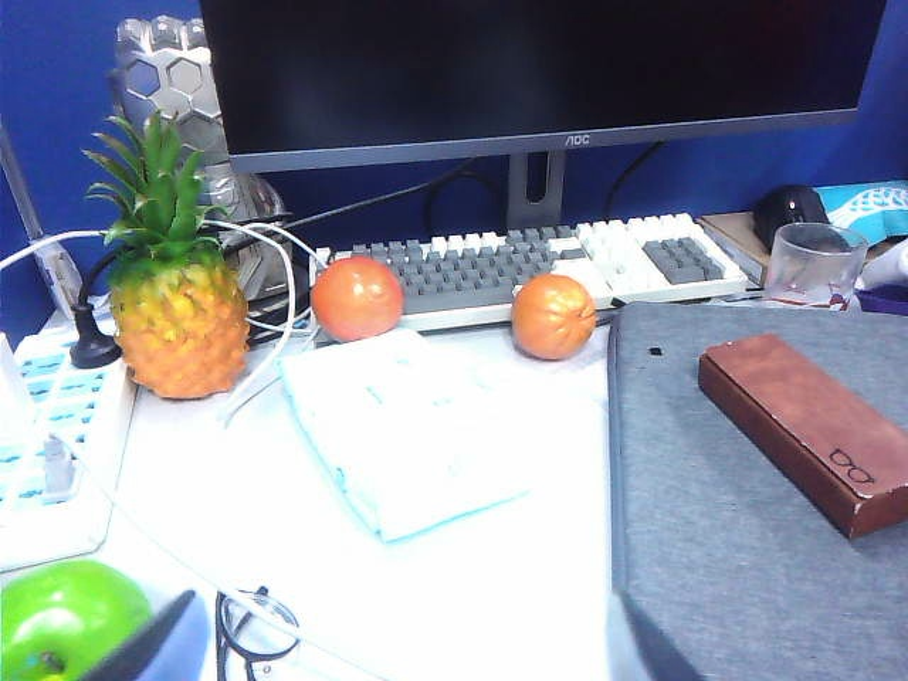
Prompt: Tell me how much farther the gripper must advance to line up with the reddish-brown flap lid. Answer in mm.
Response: 261 millimetres

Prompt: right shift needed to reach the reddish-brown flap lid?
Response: yes

